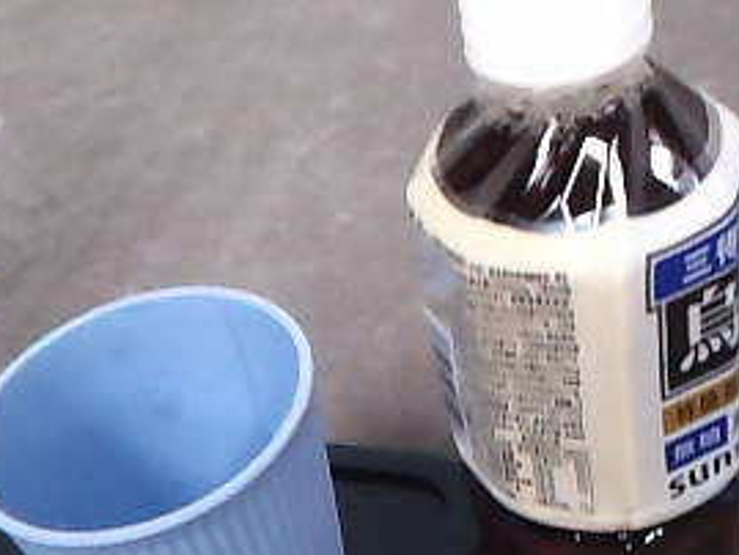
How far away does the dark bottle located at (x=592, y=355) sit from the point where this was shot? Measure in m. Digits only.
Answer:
0.212
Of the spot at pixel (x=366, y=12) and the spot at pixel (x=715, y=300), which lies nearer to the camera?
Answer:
spot at pixel (x=715, y=300)
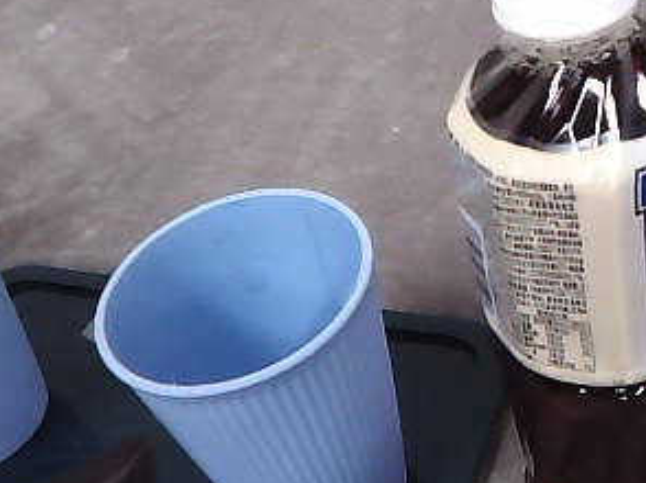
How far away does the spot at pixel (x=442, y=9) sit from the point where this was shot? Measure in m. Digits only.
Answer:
0.581
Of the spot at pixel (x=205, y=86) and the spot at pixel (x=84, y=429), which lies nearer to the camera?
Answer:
spot at pixel (x=84, y=429)
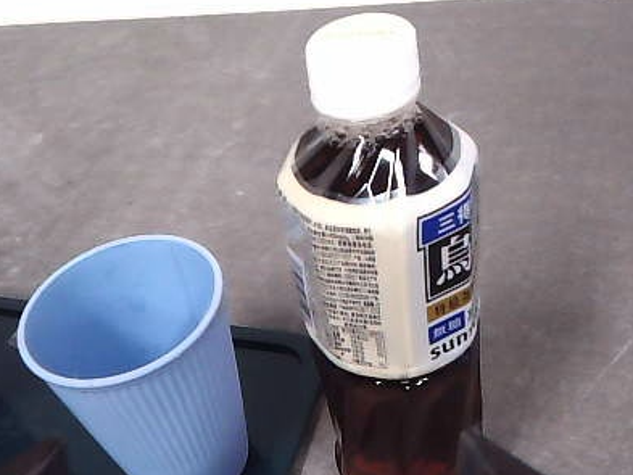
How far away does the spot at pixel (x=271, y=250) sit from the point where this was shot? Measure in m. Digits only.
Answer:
0.455
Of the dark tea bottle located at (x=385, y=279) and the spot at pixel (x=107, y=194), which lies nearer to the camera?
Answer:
dark tea bottle located at (x=385, y=279)
